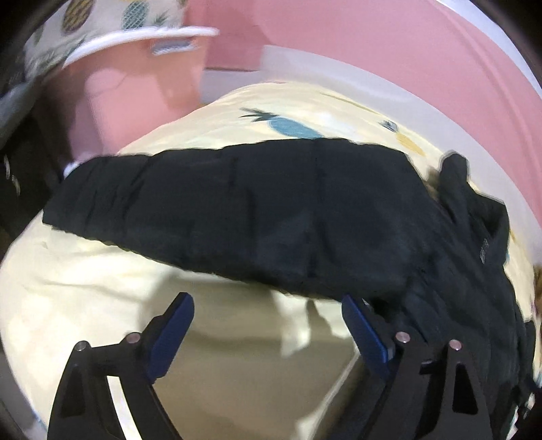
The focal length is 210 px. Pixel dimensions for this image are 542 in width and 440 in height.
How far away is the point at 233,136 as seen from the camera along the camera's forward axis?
306 millimetres

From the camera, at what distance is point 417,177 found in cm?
19.3

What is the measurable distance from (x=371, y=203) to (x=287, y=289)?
0.353ft

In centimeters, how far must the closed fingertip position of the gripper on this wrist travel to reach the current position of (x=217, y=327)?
4.8

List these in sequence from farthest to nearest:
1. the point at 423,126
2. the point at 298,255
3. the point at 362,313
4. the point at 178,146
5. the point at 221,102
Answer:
the point at 423,126, the point at 221,102, the point at 178,146, the point at 298,255, the point at 362,313

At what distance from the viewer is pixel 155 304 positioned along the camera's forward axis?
13.6 centimetres

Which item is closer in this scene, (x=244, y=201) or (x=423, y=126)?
(x=244, y=201)

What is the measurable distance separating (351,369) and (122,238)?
0.22 metres

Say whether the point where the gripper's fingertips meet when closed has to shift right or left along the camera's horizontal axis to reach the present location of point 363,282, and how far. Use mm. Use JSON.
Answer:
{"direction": "right", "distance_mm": 74}

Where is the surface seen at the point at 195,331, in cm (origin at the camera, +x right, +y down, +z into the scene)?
(-5.2, 6.8, 13.1)

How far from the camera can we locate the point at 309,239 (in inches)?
6.33

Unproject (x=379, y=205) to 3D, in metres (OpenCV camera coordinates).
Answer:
(0.103, -0.029, 0.173)

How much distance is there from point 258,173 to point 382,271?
14.0 cm

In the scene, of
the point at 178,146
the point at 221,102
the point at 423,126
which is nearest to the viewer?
the point at 178,146

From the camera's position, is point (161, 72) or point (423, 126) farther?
point (423, 126)

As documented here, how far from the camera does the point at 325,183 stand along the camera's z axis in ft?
0.59

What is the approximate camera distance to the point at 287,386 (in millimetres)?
119

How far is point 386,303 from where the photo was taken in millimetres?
152

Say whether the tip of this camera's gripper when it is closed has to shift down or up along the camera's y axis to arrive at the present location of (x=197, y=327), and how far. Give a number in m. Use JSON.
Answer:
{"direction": "down", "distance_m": 0.030}

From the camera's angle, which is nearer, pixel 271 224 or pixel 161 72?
pixel 271 224

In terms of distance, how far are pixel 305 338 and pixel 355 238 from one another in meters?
0.09

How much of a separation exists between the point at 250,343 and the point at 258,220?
9.5 cm

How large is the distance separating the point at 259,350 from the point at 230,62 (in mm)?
989

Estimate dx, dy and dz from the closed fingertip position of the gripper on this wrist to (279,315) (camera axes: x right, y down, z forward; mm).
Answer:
(8, 26, 21)

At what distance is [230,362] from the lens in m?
0.12

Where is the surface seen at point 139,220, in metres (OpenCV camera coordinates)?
(-0.112, -0.014, 0.156)

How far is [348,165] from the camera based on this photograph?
188mm
